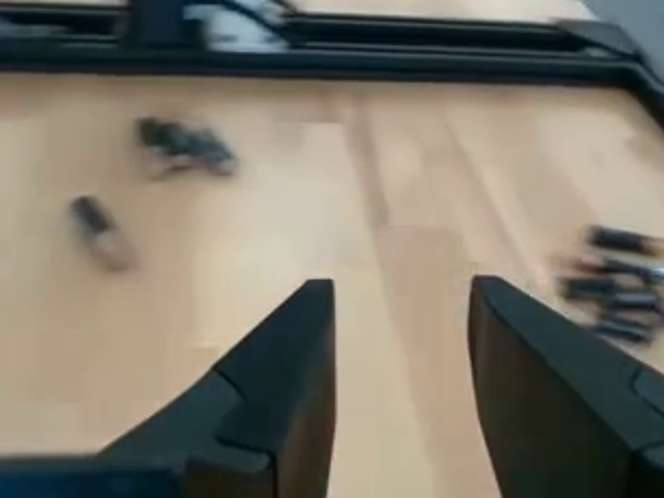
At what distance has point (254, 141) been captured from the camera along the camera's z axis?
0.443 m

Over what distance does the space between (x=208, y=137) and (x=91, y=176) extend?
0.253ft

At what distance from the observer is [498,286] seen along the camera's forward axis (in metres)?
0.101

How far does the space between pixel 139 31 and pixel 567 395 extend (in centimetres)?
46.2

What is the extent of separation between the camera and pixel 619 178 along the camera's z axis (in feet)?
1.484

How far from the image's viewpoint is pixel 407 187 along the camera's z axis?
424 millimetres

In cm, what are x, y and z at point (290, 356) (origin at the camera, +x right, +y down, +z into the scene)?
(-0.4, 1.2, 7.7)

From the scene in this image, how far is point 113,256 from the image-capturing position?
1.163 ft

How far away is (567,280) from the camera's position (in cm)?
36.9

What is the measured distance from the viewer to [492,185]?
1.424 ft

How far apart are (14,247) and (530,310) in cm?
32.0

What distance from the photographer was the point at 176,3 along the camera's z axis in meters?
0.461

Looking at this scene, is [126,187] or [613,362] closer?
[613,362]

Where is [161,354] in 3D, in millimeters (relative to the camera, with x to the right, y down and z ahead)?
(-76, 46, 314)

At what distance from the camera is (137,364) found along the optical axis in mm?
308

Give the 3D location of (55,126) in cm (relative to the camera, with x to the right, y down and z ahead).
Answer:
(-17.3, -7.7, 43.3)

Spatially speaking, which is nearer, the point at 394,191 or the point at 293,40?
the point at 394,191

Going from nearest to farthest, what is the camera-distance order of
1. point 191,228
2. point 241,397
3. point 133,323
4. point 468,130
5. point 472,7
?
point 241,397 < point 133,323 < point 191,228 < point 468,130 < point 472,7

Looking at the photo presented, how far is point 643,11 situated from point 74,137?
2997 millimetres

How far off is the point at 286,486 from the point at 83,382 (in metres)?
0.262

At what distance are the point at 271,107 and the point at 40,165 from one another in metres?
0.155

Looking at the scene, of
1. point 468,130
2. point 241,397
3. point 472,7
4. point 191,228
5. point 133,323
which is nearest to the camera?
point 241,397
